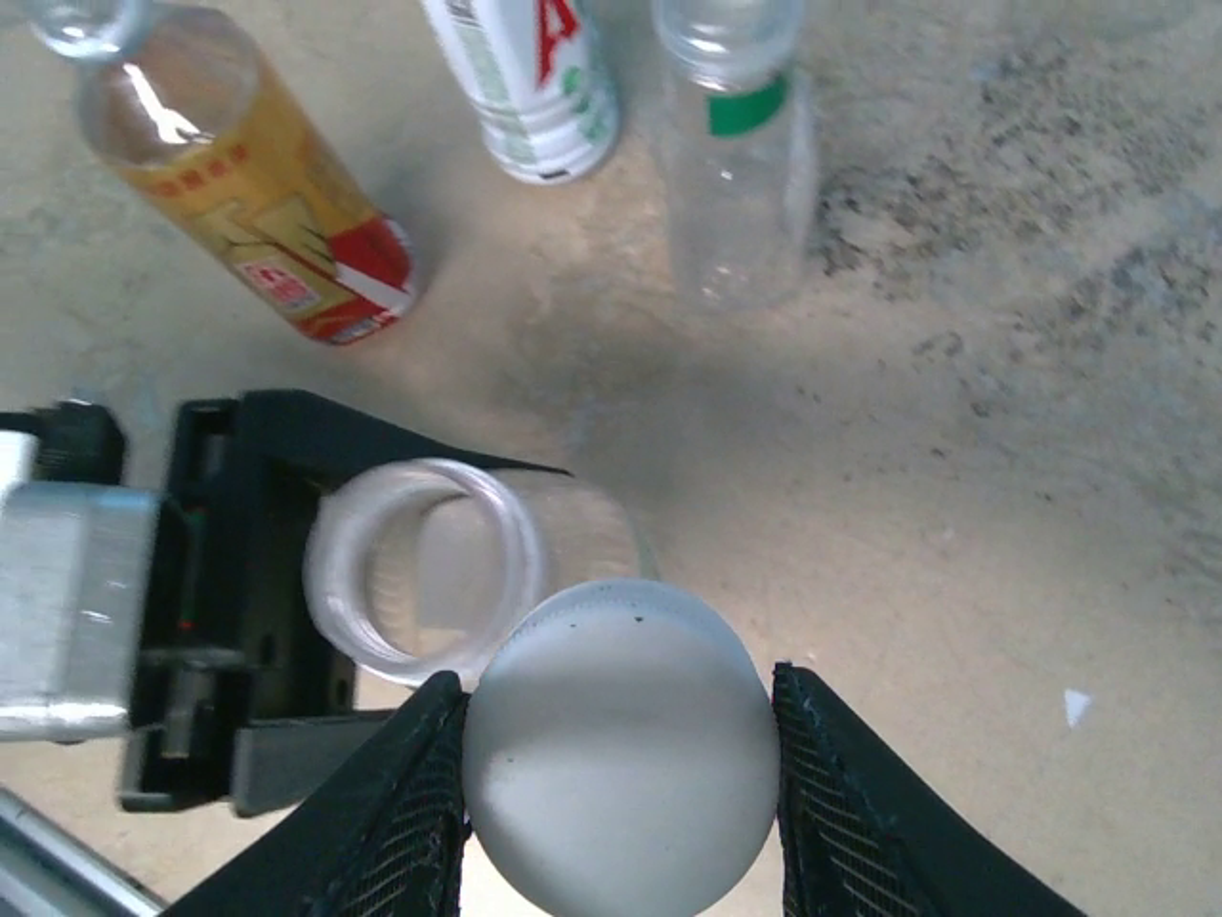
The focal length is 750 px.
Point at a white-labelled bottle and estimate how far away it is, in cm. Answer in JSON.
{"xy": [527, 65], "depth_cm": 29.3}
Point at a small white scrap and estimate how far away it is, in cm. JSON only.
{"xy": [1075, 702], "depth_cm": 28.0}
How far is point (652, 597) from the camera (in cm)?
9.7
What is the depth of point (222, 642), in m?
0.177
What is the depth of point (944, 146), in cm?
34.5
